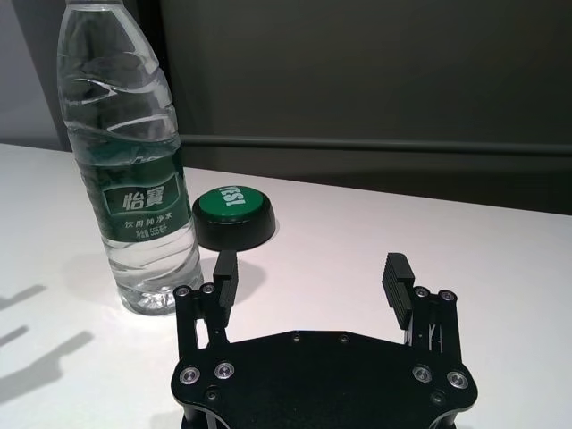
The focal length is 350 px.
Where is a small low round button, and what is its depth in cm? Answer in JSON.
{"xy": [234, 215], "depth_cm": 31.4}
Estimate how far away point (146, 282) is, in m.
0.235
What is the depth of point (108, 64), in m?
0.174
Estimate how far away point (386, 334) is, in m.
0.243
